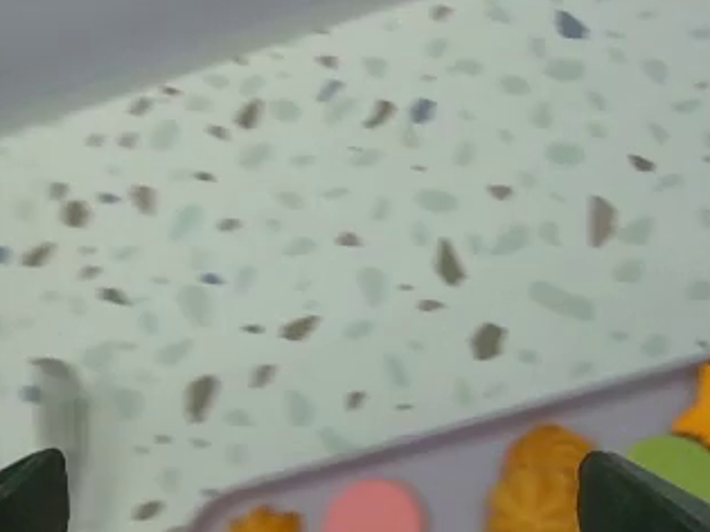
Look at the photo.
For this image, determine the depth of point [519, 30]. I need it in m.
0.489 meters or so.
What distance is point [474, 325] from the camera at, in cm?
About 41.8 centimeters from the camera.
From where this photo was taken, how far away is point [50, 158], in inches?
Point [50, 158] sits about 20.3 inches away.
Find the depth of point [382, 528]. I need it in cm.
It's roughly 37.4 centimeters from the lens.
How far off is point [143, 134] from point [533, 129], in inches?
~8.5 inches
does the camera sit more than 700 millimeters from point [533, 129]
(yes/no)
No.
